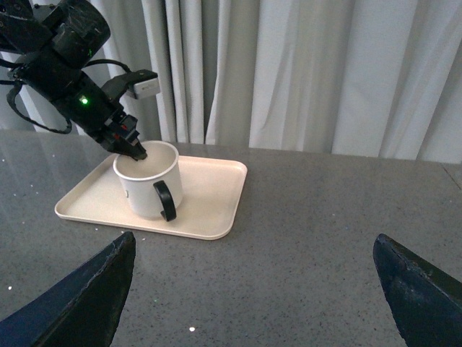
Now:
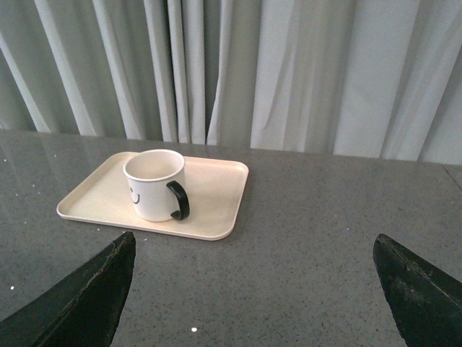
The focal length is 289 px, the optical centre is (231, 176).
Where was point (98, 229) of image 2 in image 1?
[96, 229]
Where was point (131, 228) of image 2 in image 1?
[129, 228]
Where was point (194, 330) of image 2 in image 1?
[192, 329]
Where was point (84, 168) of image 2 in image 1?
[83, 168]
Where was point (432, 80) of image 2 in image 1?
[430, 79]
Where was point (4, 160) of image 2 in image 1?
[3, 160]
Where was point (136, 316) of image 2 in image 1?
[133, 315]
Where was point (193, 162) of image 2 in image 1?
[192, 161]
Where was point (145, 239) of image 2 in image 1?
[143, 239]
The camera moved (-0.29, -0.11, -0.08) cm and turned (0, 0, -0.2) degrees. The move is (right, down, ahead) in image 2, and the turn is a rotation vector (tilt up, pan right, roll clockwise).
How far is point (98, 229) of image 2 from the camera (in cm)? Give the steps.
Same point in image 1: (96, 229)
Lens distortion: small
Without the rotation = (96, 229) rotated by (0, 0, 0.2) degrees = (96, 229)
Disparity in x = 96 − 98 = -2 px, too small to triangulate
Depth ≈ 45.8 cm
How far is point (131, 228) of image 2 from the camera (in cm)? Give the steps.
Same point in image 1: (129, 228)
Lens distortion: small
Without the rotation = (129, 228) rotated by (0, 0, 0.2) degrees = (129, 228)
Disparity in x = 129 − 131 = -2 px, too small to triangulate
Depth ≈ 45.9 cm
